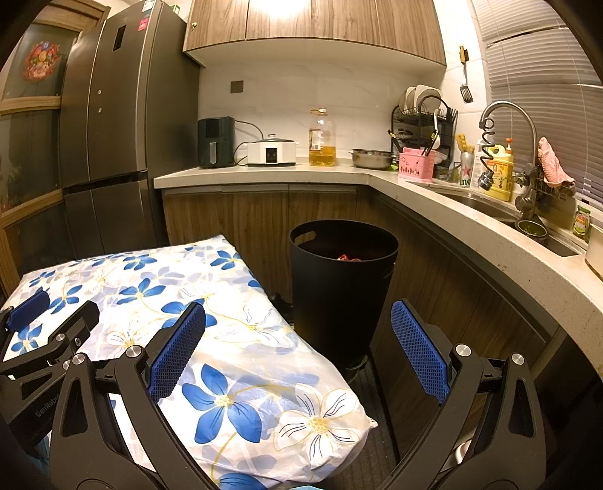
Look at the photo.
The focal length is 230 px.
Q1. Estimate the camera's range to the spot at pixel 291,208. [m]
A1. 0.991 m or so.

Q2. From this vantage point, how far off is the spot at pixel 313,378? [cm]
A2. That's 23.5 cm.

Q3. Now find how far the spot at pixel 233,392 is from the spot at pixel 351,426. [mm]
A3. ~137 mm

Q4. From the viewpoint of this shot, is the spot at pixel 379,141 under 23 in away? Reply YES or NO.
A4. NO

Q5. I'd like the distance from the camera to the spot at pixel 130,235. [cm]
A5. Depth: 87.9 cm.

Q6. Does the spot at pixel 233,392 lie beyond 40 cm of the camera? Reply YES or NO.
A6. NO

